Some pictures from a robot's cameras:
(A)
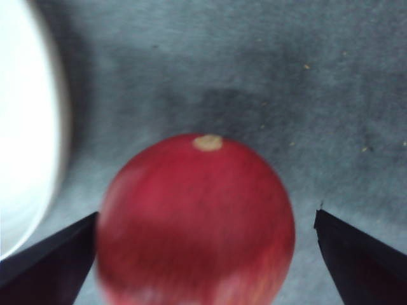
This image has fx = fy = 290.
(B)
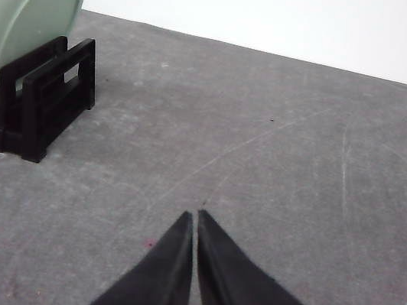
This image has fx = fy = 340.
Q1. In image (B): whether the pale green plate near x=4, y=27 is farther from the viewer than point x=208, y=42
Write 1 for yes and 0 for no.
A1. 0

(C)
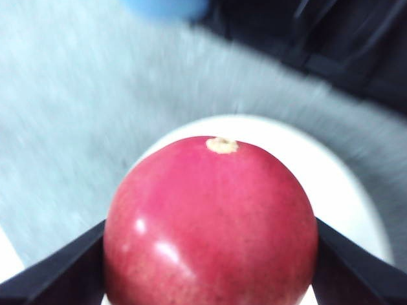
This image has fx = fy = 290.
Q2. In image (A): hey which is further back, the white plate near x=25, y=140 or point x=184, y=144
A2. Farther: the white plate near x=25, y=140

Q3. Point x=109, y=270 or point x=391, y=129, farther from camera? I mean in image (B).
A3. Probably point x=391, y=129.

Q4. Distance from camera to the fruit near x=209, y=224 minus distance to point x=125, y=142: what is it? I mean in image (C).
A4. Around -217 mm, I think.

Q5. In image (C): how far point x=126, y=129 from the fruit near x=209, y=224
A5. Somewhere around 239 mm.

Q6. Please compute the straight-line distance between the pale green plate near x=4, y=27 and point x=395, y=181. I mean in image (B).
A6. Roughly 405 mm.

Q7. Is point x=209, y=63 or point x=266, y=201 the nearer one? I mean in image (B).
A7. That's point x=266, y=201.

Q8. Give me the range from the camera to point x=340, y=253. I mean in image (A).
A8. Its depth is about 93 mm.

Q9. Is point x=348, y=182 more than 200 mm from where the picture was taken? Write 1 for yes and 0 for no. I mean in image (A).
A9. 0

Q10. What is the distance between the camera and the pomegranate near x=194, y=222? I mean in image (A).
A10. Somewhere near 85 mm.

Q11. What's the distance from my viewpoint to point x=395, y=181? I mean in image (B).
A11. 394 mm or so.

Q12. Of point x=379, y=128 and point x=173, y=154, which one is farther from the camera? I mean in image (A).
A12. Farther: point x=379, y=128

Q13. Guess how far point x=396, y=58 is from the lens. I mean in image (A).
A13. It's about 121 mm away.

